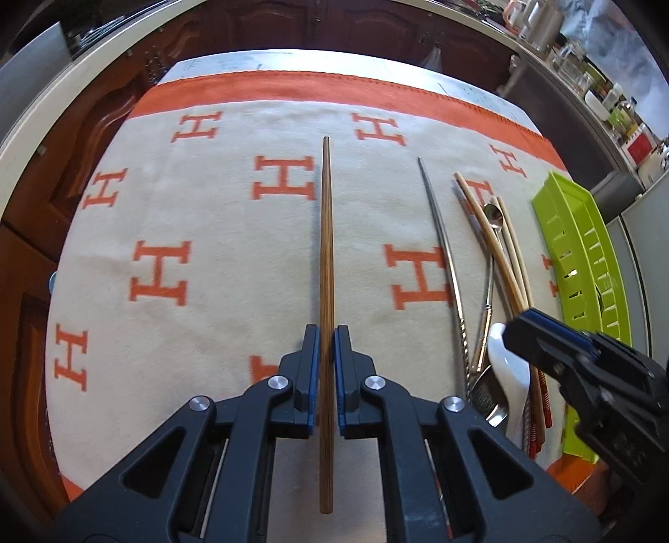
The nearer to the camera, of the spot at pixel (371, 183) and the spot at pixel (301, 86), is the spot at pixel (371, 183).
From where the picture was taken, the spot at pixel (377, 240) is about 168 mm away.
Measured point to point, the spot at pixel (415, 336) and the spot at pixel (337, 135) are 171 mm apart.
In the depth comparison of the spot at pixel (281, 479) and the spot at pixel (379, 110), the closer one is the spot at pixel (281, 479).
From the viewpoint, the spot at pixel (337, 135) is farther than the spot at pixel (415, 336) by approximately 58 mm.
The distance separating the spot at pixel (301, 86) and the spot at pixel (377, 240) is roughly 201 mm.
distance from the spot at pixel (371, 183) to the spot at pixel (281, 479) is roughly 208 mm
